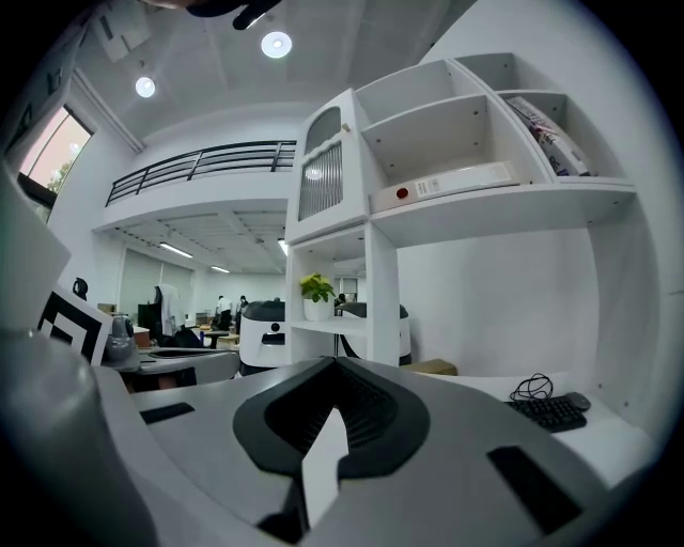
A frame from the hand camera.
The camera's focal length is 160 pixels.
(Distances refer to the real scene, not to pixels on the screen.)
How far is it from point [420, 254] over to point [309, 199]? 1.06 meters
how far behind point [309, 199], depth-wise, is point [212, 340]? 0.84 meters
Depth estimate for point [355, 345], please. 1.08 meters
